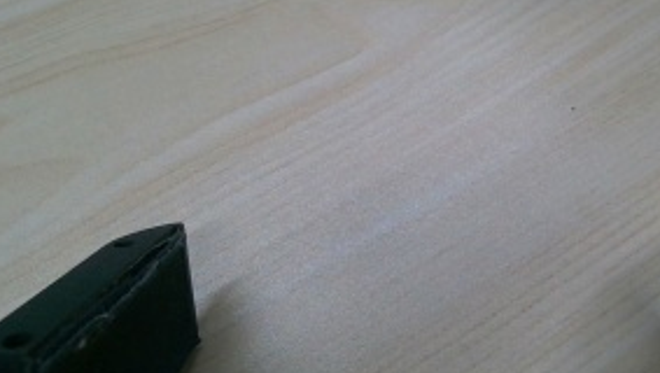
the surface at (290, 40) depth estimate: 0.136 m
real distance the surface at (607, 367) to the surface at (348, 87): 0.084 m
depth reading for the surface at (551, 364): 0.088 m
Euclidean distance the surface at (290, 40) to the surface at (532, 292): 0.087 m
